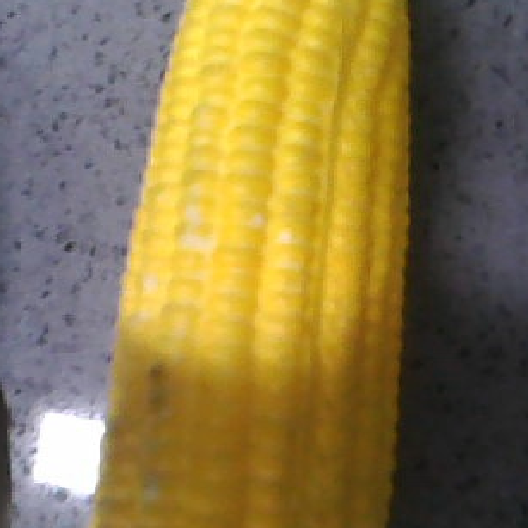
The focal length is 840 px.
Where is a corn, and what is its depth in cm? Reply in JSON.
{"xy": [243, 496], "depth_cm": 12.4}
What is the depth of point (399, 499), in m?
0.17
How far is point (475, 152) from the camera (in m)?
0.18
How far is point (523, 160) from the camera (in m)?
0.17
